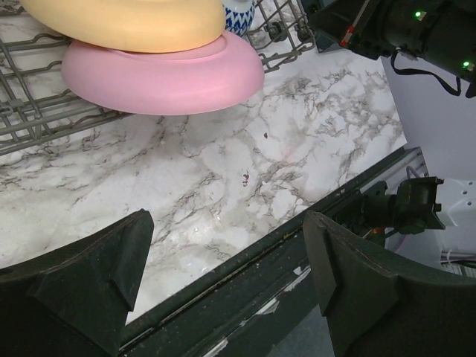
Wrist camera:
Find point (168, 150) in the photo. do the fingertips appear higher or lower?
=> lower
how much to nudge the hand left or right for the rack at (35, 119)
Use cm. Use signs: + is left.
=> 19.6
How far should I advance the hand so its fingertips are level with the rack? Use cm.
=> 14.9
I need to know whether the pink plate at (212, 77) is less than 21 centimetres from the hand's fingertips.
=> yes
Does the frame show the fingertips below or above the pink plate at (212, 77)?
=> below
